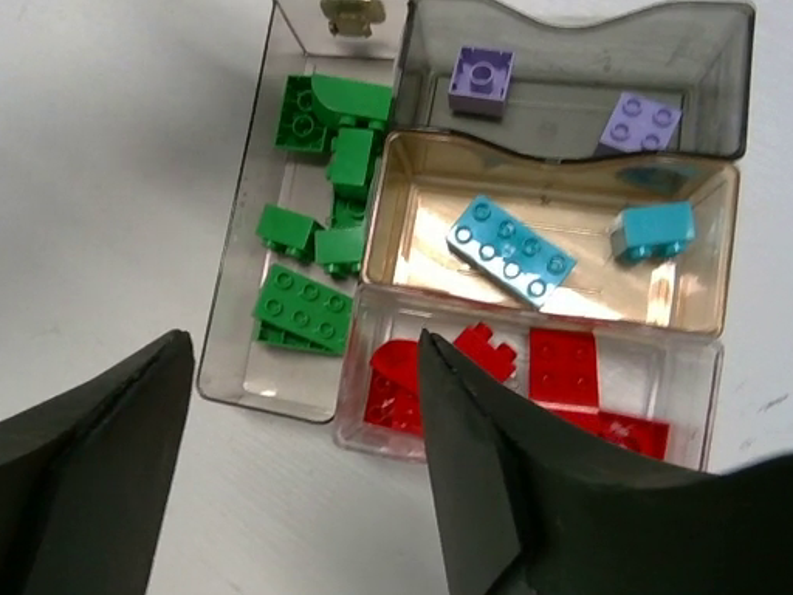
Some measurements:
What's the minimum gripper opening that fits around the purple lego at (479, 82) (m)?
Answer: It measures about 0.031 meters.
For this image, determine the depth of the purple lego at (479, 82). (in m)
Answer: 0.337 meters or so.
